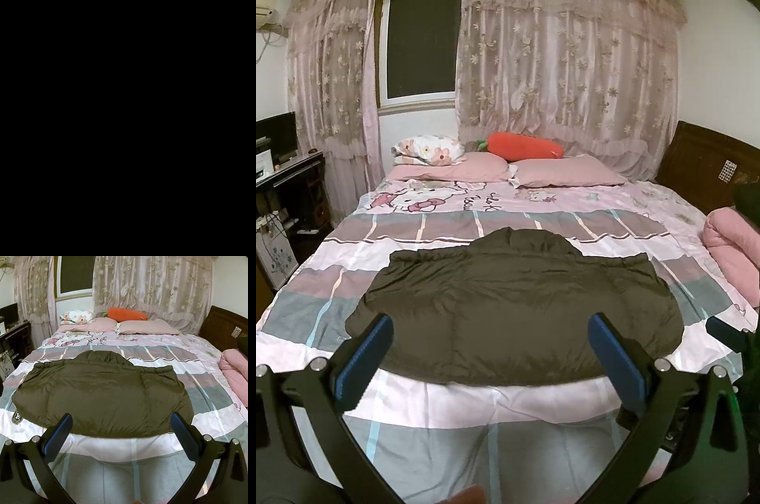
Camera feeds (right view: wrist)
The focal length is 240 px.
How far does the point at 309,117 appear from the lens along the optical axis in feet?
3.57

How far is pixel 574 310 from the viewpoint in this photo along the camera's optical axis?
362 mm

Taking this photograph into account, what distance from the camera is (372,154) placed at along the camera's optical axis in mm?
1358

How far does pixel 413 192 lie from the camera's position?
1044 mm

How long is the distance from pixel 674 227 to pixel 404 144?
1441mm

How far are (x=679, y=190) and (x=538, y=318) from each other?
1.71 metres

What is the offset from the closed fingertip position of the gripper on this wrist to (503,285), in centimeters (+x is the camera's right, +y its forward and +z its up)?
(0.2, 25.6, -2.3)

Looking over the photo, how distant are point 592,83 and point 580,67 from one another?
0.441 feet

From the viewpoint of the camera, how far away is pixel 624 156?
150.2 cm

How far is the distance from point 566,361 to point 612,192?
1117mm

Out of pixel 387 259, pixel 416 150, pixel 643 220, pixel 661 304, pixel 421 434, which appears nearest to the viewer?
pixel 421 434

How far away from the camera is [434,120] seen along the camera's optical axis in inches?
53.39

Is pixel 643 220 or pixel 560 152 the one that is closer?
pixel 643 220

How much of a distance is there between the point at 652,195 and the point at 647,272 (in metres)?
1.08

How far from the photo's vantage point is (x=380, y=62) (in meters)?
1.10

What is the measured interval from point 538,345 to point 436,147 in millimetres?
1141

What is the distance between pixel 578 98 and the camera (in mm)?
1288

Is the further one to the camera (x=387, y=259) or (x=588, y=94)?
(x=588, y=94)

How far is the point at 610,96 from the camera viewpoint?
126.9 centimetres

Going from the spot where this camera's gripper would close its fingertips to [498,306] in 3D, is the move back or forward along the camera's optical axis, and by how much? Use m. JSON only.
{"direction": "forward", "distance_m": 0.226}

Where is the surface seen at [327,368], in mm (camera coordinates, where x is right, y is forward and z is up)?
(-60, 57, -41)

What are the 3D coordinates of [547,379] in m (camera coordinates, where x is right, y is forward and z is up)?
(0.065, 0.334, -0.200)

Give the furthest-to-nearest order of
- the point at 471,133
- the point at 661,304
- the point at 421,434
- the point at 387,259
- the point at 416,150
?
the point at 471,133 → the point at 416,150 → the point at 387,259 → the point at 661,304 → the point at 421,434

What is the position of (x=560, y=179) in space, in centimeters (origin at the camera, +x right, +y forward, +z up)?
(28.7, 121.2, 38.8)

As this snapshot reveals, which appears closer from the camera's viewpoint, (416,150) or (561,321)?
(561,321)

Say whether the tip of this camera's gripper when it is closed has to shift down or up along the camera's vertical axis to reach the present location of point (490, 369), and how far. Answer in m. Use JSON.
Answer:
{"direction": "down", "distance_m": 0.137}

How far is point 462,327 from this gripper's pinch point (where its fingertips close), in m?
0.23
